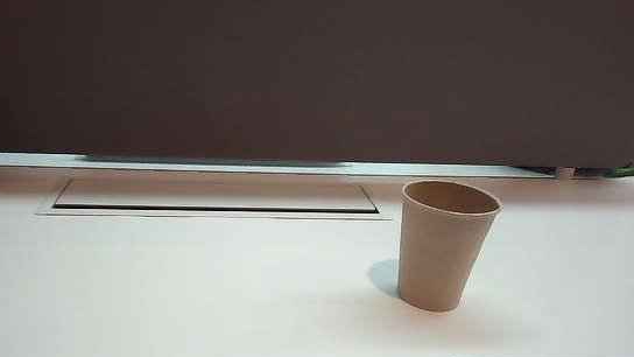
Question: depth from camera for the cup at (449, 217)
Answer: The image puts the cup at (449, 217) at a depth of 383 millimeters.

